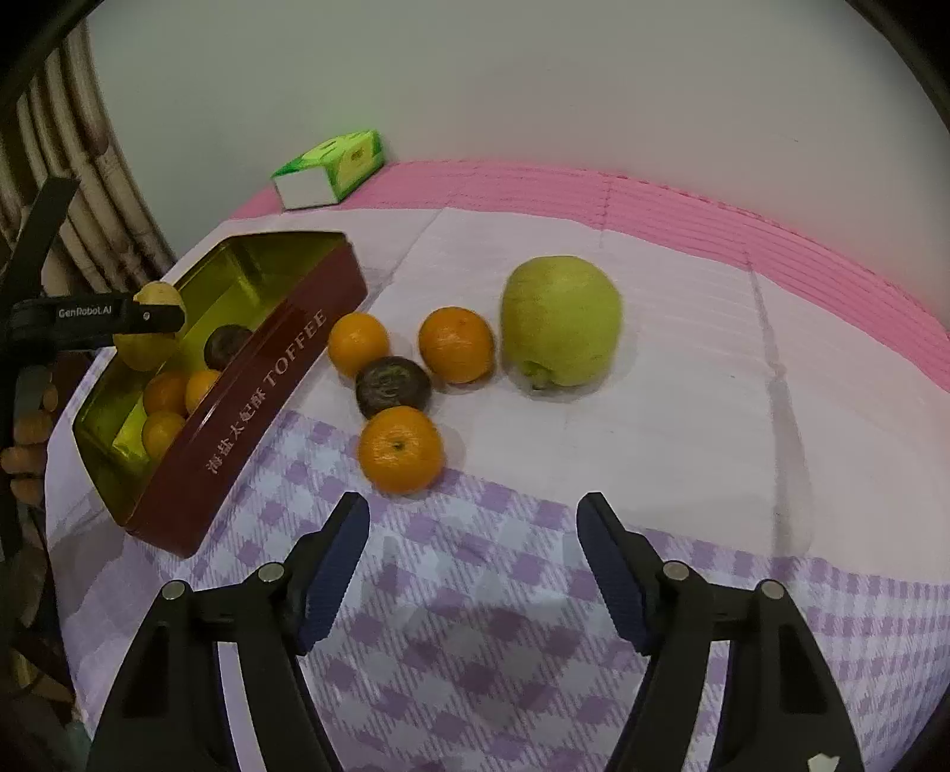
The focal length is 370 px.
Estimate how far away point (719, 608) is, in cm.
6.0
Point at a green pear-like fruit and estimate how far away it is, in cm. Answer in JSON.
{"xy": [562, 309], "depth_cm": 15.4}
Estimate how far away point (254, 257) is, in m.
0.28
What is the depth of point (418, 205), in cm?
33.7
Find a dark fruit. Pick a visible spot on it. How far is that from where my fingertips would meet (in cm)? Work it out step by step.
Where the fingertips would meet: pixel (475, 504), depth ≈ 12.9 cm
Dark fruit: pixel (390, 382), depth ≈ 17.8 cm
Ahead = object depth - fingertip depth = 17.8 - 12.9 = 4.9 cm
Right of the fingertips ≈ -4.2 cm
Down from the fingertips ≈ -4.7 cm
Total distance = √(ahead² + right² + down²) = √(4.9² + (-4.2)² + (-4.7)²) = 8.0 cm
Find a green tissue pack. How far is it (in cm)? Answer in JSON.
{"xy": [328, 173], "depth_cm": 34.0}
